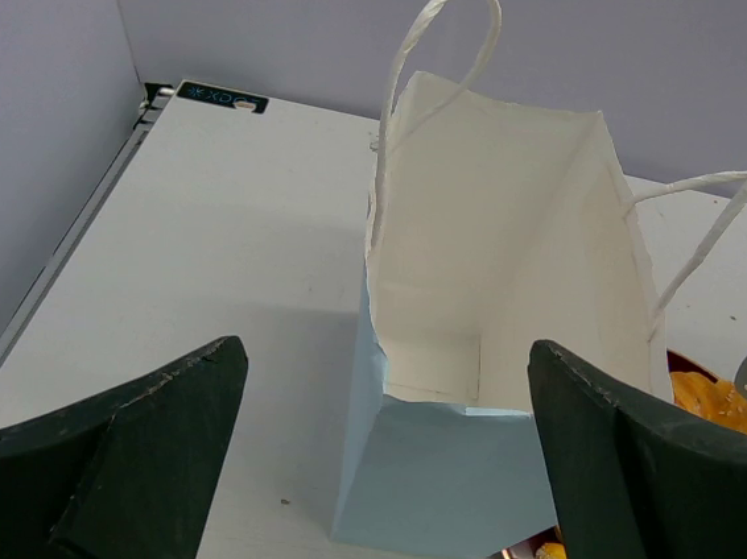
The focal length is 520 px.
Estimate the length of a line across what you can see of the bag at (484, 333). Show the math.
Actual size ≈ 31.6 cm
Edge pixels: (385, 547), (587, 114)
Apparent size = √((587 − 385)² + (547 − 114)²) = 478 px
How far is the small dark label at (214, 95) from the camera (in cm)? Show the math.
Actual size ≈ 11.3 cm
Edge pixels: (179, 88), (266, 106)
Apparent size = √((266 − 179)² + (106 − 88)²) = 89 px
Depth = focal length × actual size ÷ apparent size = 520 × 11.3 ÷ 89 = 66.0 cm
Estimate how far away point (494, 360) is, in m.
0.45
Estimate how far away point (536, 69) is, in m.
0.61
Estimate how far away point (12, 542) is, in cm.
6.6
